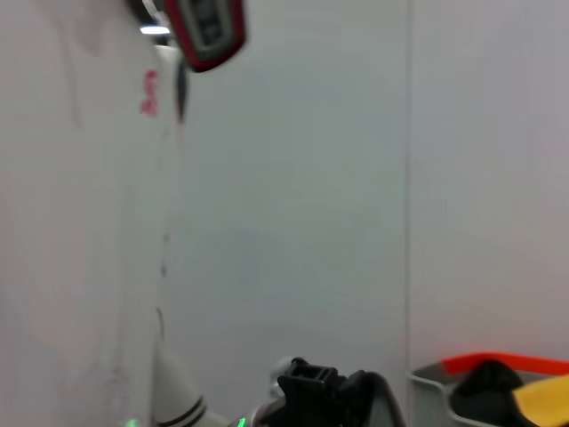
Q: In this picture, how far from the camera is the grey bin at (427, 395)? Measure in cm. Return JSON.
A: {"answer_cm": 68.3}
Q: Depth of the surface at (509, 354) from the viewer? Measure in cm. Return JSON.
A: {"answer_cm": 85.3}
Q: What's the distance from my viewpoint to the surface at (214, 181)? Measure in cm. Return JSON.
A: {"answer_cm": 86.4}
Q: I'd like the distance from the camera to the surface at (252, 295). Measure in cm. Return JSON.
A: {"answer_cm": 86.5}
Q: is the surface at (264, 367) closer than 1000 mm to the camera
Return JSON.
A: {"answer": true}
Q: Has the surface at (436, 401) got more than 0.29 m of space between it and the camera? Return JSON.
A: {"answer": true}
